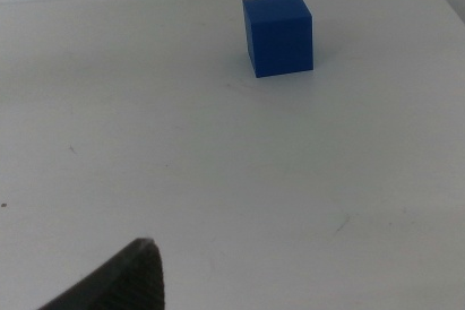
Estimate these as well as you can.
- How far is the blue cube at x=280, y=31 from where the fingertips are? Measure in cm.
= 32.7
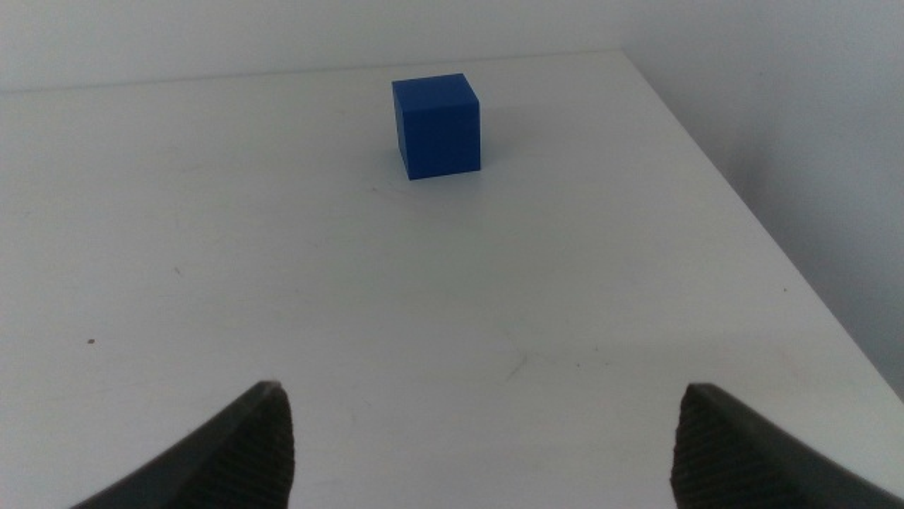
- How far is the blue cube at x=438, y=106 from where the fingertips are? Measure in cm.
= 32.6
